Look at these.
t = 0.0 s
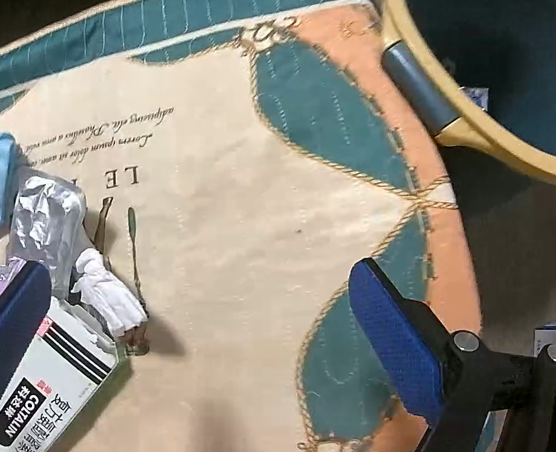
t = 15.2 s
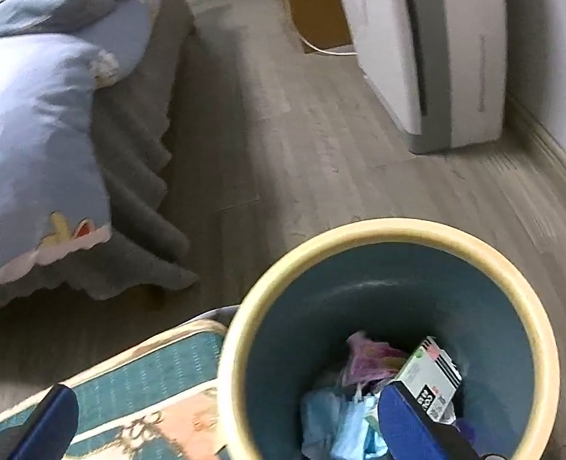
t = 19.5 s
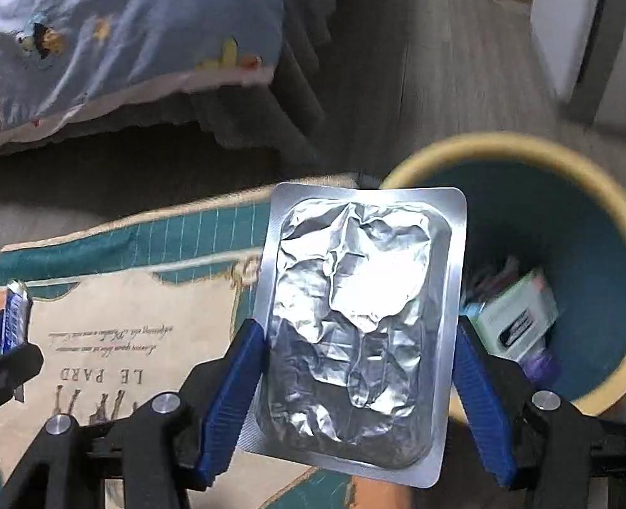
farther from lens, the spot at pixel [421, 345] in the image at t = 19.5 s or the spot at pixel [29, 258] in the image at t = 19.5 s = The spot at pixel [29, 258] in the image at t = 19.5 s.
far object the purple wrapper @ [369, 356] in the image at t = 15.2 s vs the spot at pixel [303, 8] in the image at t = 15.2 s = The spot at pixel [303, 8] in the image at t = 15.2 s.
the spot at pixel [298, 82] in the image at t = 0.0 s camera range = 24.5 centimeters.
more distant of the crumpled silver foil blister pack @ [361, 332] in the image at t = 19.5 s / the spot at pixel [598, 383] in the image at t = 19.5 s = The spot at pixel [598, 383] in the image at t = 19.5 s.
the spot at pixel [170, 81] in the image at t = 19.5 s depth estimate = 43.2 centimeters.
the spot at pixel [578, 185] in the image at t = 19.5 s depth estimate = 29.2 centimeters.
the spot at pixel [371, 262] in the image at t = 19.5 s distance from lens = 11.9 centimeters.
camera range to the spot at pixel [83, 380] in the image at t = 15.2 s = 32.2 centimeters.
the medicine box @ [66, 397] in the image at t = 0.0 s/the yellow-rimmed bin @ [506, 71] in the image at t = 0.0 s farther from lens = The yellow-rimmed bin.
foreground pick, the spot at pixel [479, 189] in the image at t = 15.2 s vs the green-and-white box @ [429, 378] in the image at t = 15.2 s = The green-and-white box @ [429, 378] in the image at t = 15.2 s.
